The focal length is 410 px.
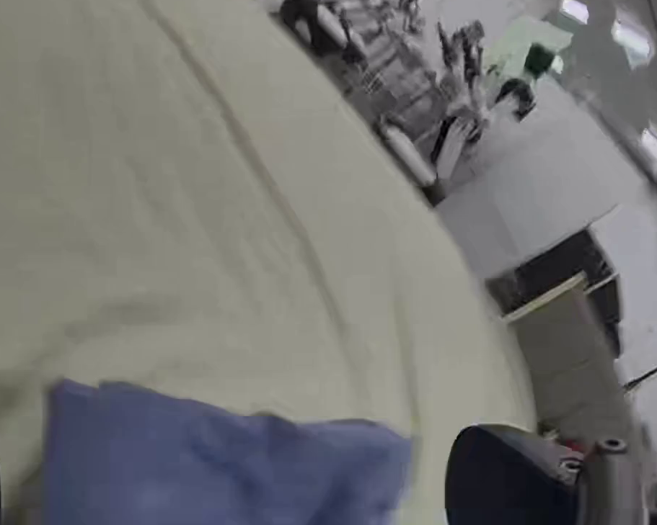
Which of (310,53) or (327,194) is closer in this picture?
(327,194)

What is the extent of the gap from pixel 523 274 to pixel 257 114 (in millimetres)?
4754

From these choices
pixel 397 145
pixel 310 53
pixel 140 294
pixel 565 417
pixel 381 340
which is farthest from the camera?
pixel 310 53

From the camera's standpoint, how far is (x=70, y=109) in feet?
0.83

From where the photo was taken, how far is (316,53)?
11.556ft

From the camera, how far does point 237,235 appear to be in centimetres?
36.4

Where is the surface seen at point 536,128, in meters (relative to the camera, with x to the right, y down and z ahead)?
(1.911, -1.121, 3.298)

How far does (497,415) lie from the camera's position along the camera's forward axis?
926mm

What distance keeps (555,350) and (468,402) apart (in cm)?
86.3

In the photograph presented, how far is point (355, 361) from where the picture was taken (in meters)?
0.44

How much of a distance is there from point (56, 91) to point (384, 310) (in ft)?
1.60

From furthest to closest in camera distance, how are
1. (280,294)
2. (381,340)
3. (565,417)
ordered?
(565,417), (381,340), (280,294)

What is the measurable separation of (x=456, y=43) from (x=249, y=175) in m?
2.33

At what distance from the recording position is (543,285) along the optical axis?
4386 mm

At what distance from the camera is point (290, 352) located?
1.147 ft

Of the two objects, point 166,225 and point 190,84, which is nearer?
point 166,225

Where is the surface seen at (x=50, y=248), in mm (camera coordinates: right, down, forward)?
(-157, -6, 196)

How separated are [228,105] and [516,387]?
1.30 metres

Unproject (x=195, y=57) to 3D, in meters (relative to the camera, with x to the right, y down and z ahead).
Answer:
(-0.171, -0.280, 0.489)

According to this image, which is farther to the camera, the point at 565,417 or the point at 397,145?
the point at 397,145

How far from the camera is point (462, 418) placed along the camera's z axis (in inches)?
26.96

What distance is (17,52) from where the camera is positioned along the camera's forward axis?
226mm

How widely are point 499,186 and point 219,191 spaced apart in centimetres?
343.8
